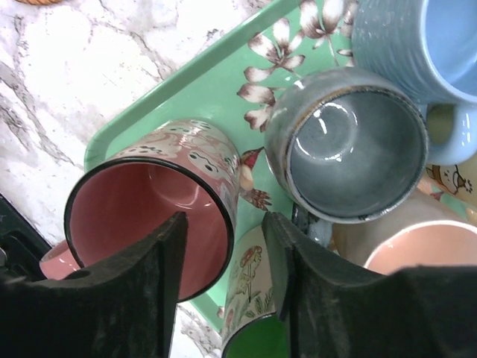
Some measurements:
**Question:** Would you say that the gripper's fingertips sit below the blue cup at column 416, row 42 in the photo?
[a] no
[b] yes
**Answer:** [b]

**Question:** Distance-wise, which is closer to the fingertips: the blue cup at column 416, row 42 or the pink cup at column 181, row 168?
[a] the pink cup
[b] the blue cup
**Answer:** [a]

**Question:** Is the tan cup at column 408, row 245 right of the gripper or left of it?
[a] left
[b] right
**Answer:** [b]

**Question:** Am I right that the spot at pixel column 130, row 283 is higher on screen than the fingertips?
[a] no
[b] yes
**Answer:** [a]

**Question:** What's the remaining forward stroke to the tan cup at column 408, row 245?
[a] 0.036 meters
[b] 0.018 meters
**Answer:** [a]

